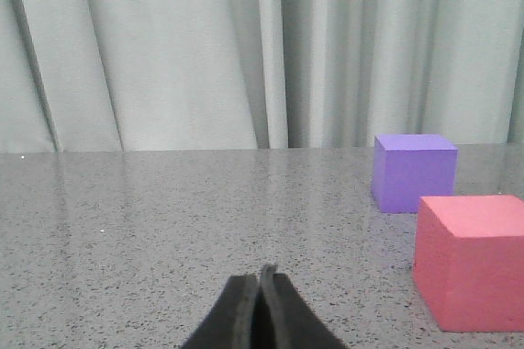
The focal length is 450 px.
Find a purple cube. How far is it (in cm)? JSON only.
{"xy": [414, 171], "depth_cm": 39.9}
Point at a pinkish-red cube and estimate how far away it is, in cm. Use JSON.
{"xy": [484, 262], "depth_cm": 23.7}
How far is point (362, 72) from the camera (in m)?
0.648
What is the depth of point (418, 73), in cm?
64.9
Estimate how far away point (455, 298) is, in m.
0.247
